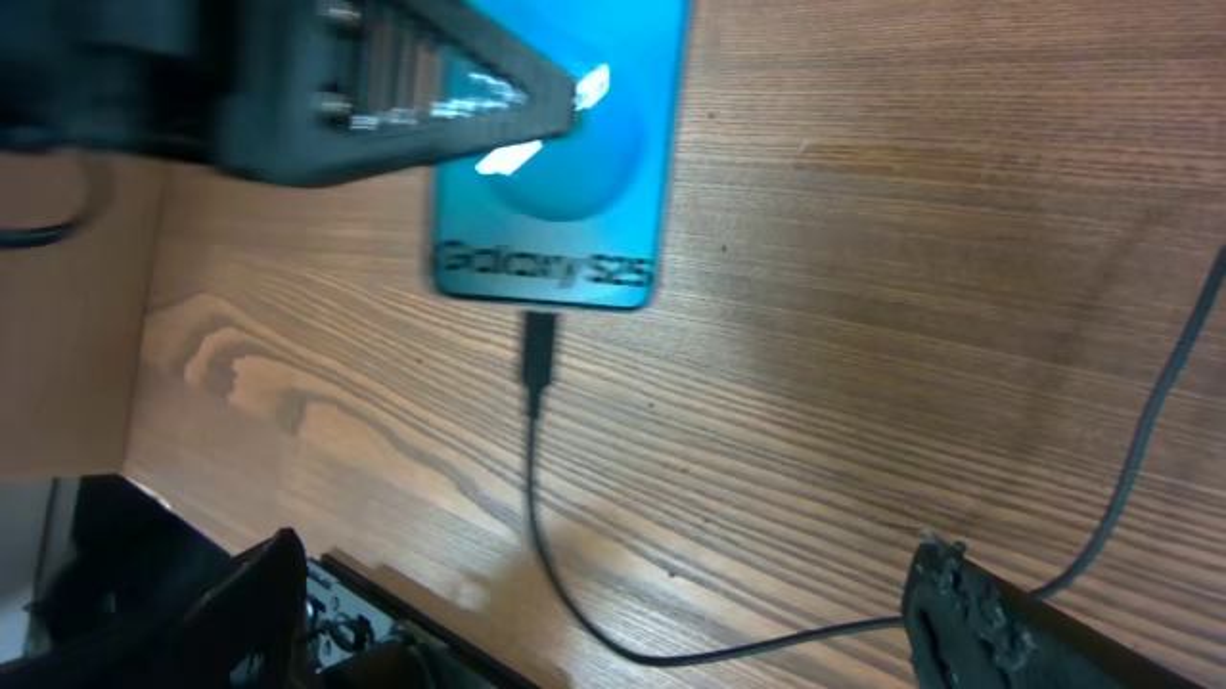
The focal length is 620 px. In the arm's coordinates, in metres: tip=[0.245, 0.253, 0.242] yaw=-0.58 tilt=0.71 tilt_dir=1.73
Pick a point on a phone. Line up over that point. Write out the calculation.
Phone: pixel (550, 207)
Where the gripper would land: (859, 445)
Error right in the image ≈ -0.055 m
Error up in the image ≈ 0.080 m
Image right, in the arm's axes = (cos(yaw), sin(yaw)) = (cos(-0.58), sin(-0.58)) = (0.836, -0.548)
Image up, in the arm's axes = (-sin(yaw), cos(yaw)) = (0.548, 0.836)
Move = error right × image right + error up × image up = -0.055 × (0.836, -0.548) + 0.080 × (0.548, 0.836) = (-0.002, 0.097) m
Goal = tip + move = (0.245, 0.253) + (-0.002, 0.097) = (0.243, 0.350) m
Length of the move = √((-0.002)² + 0.097²) = 0.097 m
Lined up already (within 0.02 m)? 0.097 ≥ 0.02, so no
